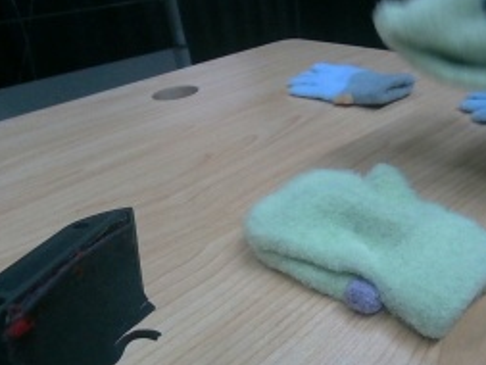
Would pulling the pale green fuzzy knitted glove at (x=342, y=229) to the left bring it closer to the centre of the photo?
Yes.

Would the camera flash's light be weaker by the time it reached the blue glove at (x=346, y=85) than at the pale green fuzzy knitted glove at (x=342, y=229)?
Yes.

